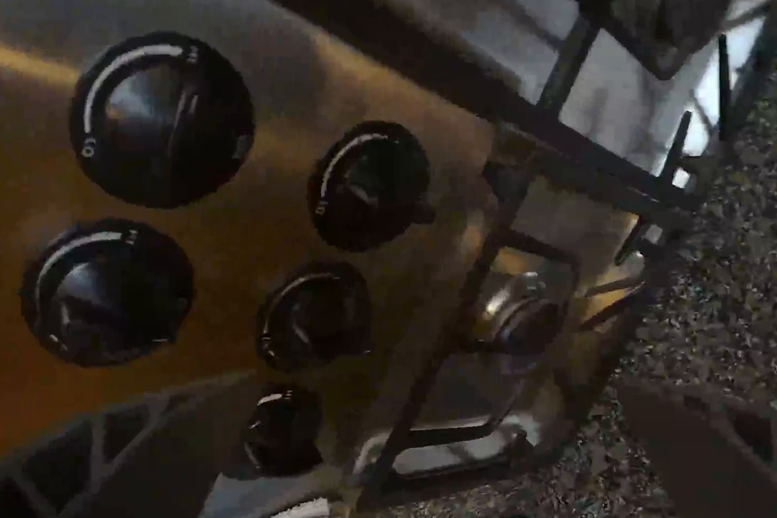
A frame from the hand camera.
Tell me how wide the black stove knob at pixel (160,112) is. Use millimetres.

about 68 millimeters

